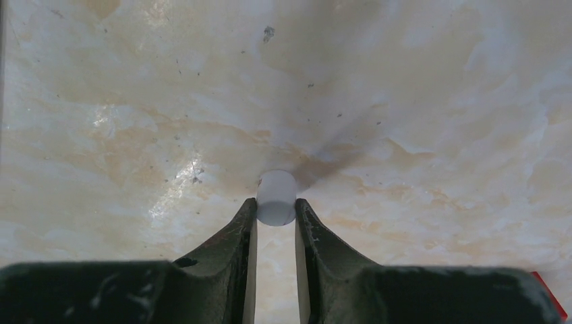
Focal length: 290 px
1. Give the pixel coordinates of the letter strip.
Not visible.
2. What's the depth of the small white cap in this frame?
138 mm.
